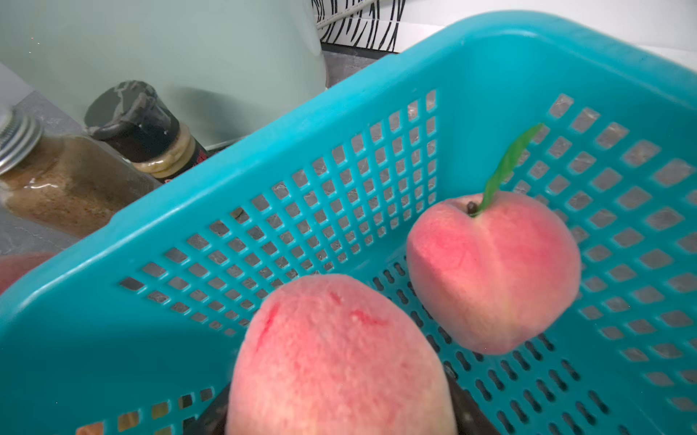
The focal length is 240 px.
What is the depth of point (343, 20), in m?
0.32
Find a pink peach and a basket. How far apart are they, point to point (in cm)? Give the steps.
Pink peach: pixel (340, 357), depth ≈ 6.3 cm
Basket: pixel (75, 357), depth ≈ 9.8 cm
Difference across the image ≈ 10.9 cm
Depth difference = 9.8 - 6.3 = 3.5 cm
Distance = √(difference across the image² + depth difference²) = √(10.9² + 3.5²) = 11.4 cm
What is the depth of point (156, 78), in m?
0.18
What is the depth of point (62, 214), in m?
0.16
